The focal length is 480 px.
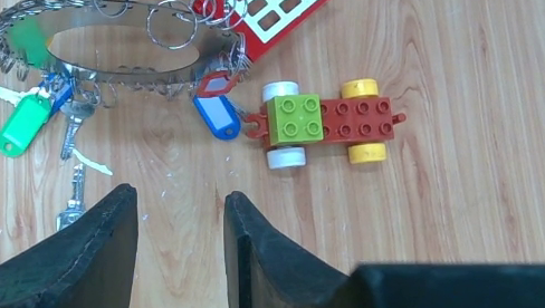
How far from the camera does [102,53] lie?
339mm

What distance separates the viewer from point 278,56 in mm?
382

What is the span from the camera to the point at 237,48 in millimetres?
241

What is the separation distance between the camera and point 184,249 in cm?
34.2

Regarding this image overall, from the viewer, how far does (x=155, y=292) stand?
33.2 centimetres

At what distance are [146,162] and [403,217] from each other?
0.673 ft

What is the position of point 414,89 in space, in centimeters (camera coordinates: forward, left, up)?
(41.4, -11.5, 5.3)

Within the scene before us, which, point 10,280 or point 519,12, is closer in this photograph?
point 10,280

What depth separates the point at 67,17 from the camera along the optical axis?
0.663 ft

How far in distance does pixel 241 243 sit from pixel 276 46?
30.2 cm

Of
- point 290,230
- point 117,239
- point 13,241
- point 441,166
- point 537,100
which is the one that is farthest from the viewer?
point 537,100

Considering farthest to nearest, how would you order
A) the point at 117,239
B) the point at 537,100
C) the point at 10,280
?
the point at 537,100 > the point at 117,239 > the point at 10,280

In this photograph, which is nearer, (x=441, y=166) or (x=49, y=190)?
(x=49, y=190)

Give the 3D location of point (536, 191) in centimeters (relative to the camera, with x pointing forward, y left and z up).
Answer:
(43.6, -21.7, -3.1)

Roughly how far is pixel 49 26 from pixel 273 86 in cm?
17.7

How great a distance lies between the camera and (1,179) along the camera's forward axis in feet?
1.013

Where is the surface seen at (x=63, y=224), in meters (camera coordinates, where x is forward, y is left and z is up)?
(0.316, 0.145, -0.050)

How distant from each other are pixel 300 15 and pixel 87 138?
180mm

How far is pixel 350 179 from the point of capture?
38.7 centimetres

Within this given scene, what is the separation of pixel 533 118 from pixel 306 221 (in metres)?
0.224

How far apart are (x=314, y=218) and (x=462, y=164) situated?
13.6cm

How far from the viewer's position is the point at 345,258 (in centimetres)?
37.8

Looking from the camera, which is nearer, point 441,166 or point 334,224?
point 334,224
